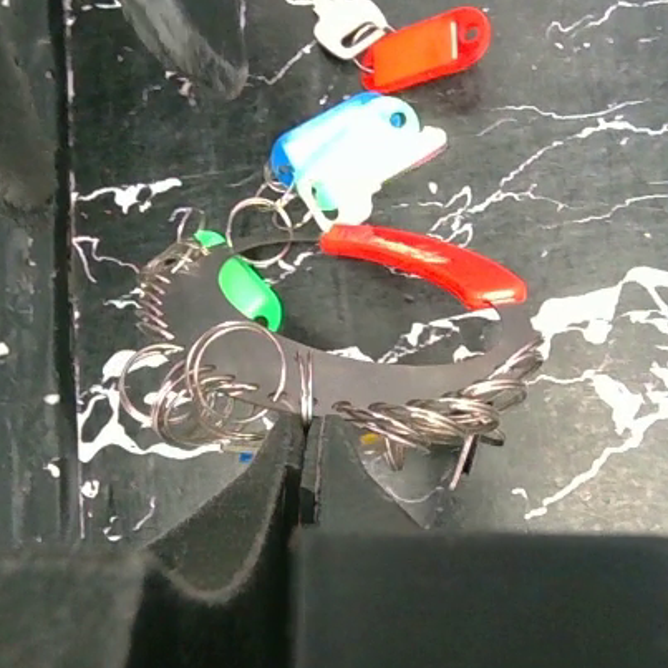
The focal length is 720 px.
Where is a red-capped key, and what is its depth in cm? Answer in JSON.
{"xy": [425, 52], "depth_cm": 24.9}
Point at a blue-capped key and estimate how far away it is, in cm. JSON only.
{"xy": [299, 146], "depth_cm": 25.3}
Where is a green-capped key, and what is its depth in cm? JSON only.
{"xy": [264, 300], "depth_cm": 22.9}
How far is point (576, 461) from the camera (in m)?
0.230
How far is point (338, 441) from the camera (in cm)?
12.3
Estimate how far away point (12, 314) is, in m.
0.277
